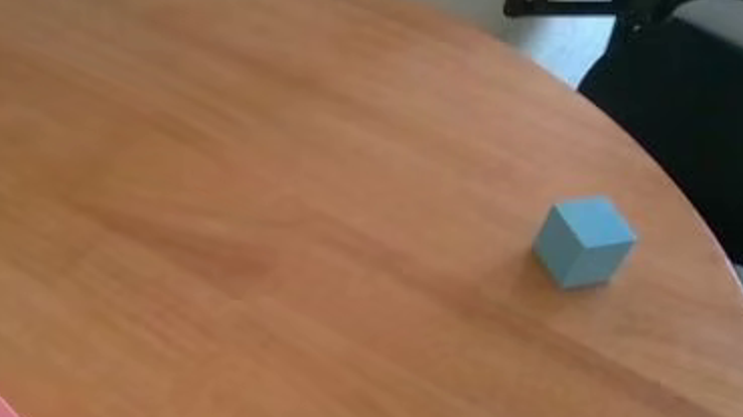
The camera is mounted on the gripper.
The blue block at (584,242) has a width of 4 cm.
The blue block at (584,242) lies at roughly 36 cm from the camera.
